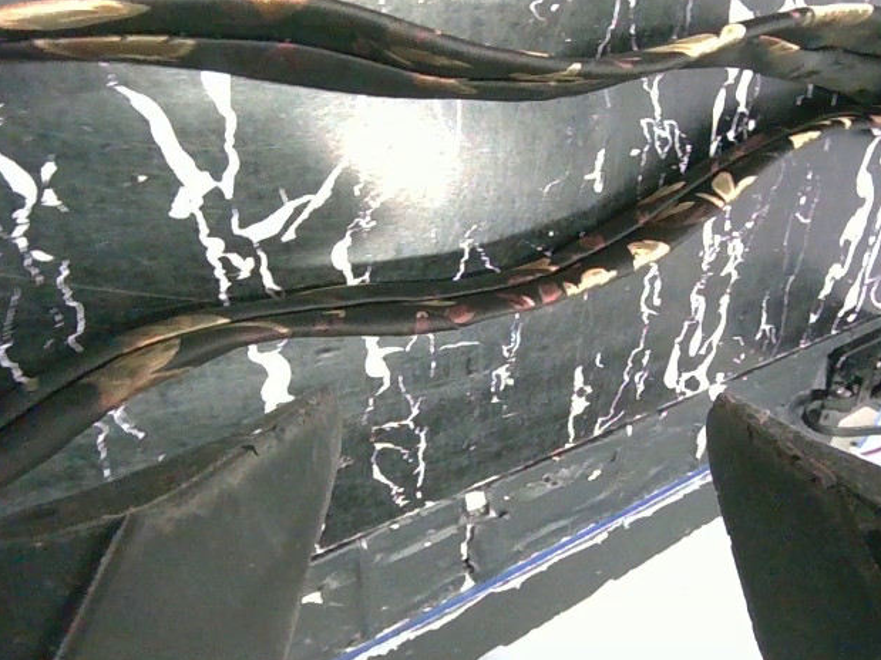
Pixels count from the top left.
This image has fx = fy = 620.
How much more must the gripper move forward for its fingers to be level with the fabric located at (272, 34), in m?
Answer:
0.059 m more.
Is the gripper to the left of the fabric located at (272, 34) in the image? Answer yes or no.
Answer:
no
